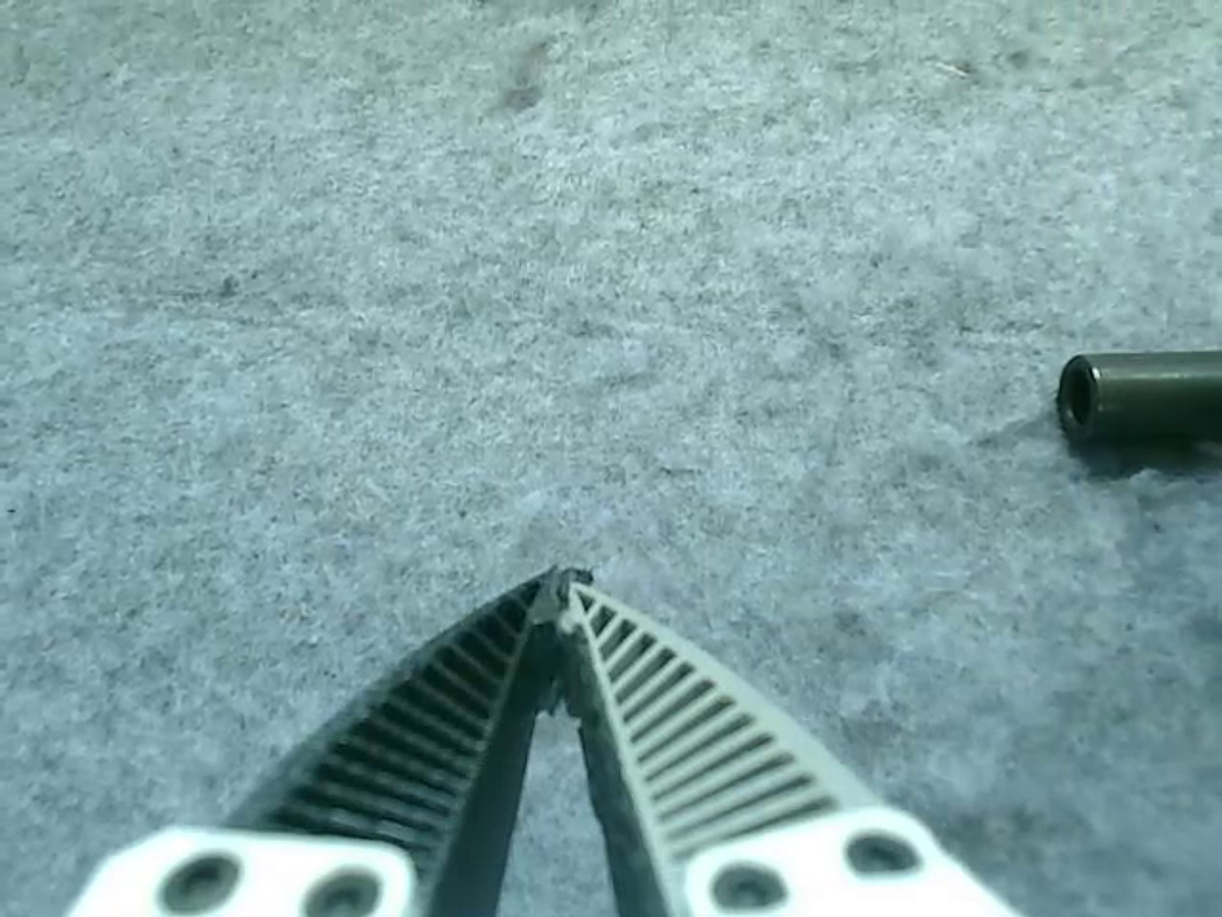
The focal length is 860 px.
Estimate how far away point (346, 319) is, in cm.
21.7
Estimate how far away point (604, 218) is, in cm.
22.1
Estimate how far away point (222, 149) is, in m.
0.247
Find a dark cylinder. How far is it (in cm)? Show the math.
Location: (1117, 396)
Edge pixels: (1139, 354), (1139, 442)
Size in pixels = 442 − 354 = 88 px
Physical size ≈ 1.8 cm
Distance from the camera = focal length × physical size ÷ size in pixels = 860 × 1.8 ÷ 88 = 17.6 cm
